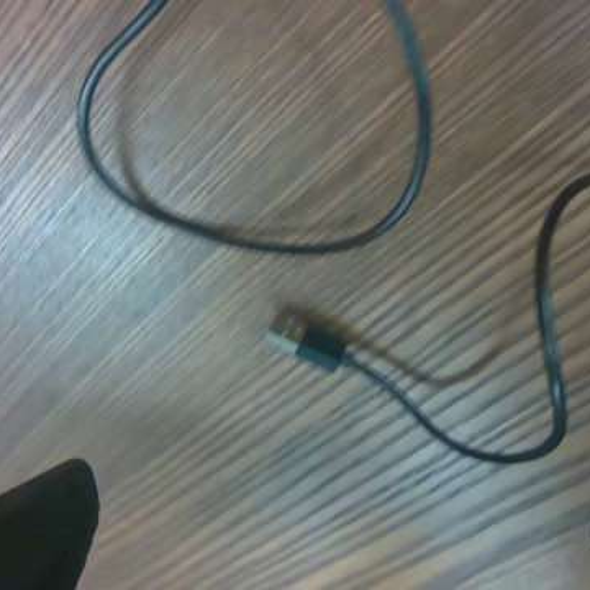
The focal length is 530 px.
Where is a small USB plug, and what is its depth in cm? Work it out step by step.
Pixel: (297, 336)
Edges: (273, 325), (342, 359)
Size in the image = sqrt((342 - 273)^2 + (359 - 325)^2) = 77 px
True size ≈ 2.9 cm
Depth = focal length * true size / size in the image = 530 * 2.9 / 77 = 20.0 cm
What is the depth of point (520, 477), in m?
0.219
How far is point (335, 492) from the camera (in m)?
0.235
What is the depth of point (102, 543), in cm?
26.8
